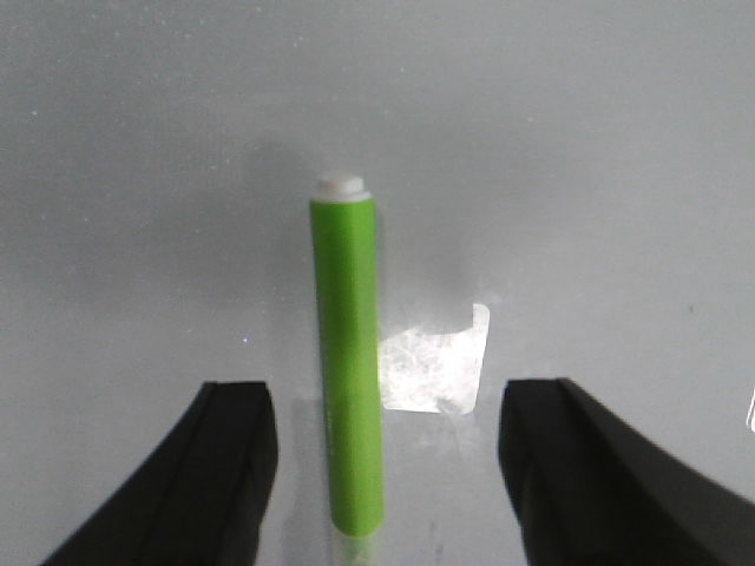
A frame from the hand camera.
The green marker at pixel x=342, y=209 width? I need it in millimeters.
15 mm

